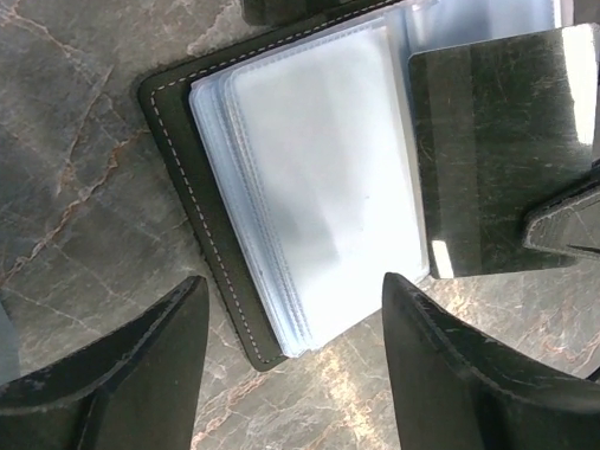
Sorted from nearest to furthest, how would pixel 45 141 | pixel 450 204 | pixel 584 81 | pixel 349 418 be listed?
pixel 45 141
pixel 584 81
pixel 450 204
pixel 349 418

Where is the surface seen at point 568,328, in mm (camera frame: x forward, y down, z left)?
(262, 53, -138)

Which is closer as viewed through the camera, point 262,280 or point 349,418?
point 262,280

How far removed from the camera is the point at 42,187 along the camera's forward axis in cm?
13.1

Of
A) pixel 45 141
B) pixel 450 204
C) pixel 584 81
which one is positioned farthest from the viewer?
pixel 450 204

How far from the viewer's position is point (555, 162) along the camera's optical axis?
16.3 centimetres

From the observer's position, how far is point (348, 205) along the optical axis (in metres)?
0.16

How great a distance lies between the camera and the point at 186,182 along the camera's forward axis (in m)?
0.14

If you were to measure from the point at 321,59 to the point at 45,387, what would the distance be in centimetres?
10.7

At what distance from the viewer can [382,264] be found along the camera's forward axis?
17.7 centimetres

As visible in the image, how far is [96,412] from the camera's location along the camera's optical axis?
0.218 ft

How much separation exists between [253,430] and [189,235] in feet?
0.27

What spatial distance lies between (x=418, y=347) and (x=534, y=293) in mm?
163

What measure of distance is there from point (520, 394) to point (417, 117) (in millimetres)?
112

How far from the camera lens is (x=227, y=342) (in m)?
0.17

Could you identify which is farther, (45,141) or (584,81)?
(584,81)

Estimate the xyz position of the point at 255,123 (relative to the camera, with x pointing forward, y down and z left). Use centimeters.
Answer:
(14.0, -2.8, 1.2)

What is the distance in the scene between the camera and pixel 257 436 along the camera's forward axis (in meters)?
0.19

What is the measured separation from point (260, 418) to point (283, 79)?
0.401ft

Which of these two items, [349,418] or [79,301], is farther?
[349,418]

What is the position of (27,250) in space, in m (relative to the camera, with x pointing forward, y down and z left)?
(0.135, 0.007, 0.072)

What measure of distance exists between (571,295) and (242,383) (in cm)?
17.4

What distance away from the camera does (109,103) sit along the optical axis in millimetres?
132
